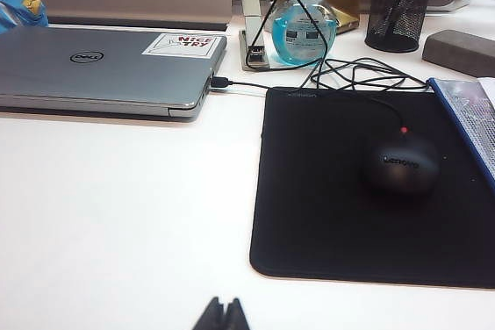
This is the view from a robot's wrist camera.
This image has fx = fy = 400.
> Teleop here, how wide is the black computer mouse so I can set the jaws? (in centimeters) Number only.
5.8
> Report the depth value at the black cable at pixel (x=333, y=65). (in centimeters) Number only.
55.4
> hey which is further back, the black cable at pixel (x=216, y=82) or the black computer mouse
black cable
